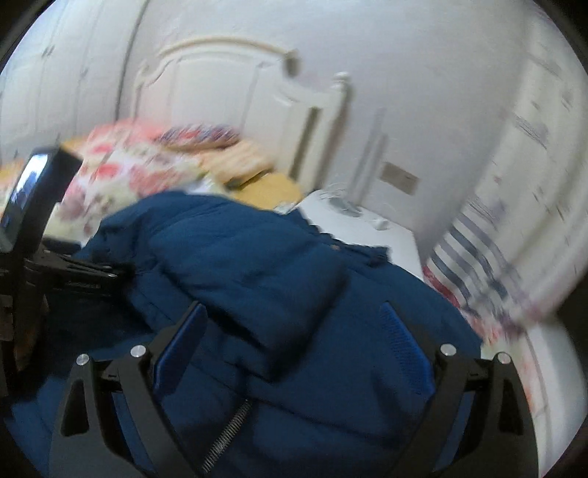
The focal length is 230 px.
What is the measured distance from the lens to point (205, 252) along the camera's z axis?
180mm

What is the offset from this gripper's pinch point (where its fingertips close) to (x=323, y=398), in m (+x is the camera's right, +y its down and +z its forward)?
(0.022, 0.082, 0.012)

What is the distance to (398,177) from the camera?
36.24 inches

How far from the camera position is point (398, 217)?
996 millimetres

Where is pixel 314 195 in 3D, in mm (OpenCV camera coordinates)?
(92, -202, 985)

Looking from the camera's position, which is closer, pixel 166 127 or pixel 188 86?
pixel 188 86

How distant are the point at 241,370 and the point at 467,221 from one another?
834mm

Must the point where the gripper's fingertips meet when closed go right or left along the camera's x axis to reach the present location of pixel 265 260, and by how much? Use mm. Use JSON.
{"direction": "left", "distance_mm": 24}

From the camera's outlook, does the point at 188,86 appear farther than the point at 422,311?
Yes

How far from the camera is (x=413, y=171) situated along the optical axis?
882 millimetres

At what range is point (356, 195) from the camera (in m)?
1.03

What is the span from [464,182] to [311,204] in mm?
727

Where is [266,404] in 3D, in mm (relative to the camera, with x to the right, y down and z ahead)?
(-20, 120, 136)

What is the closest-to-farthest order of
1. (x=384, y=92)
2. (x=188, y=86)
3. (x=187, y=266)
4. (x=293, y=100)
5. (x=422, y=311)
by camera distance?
(x=187, y=266)
(x=422, y=311)
(x=384, y=92)
(x=293, y=100)
(x=188, y=86)

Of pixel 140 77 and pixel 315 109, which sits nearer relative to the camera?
pixel 315 109

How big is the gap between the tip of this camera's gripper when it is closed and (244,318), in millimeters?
42

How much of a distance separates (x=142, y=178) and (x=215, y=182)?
0.15m

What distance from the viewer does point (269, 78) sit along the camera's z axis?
0.87m

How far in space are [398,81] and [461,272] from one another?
32.15 inches

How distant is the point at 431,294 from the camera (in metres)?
0.30

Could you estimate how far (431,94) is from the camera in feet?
2.27

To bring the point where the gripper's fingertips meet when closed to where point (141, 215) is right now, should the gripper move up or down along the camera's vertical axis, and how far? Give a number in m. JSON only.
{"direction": "up", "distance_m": 0.064}

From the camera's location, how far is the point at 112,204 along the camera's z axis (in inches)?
10.35

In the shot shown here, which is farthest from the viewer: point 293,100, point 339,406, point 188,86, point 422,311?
point 188,86

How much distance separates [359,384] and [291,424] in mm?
64

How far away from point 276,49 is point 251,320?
1.15 m

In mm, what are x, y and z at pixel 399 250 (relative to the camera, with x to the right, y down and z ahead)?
(401, 33, 791)
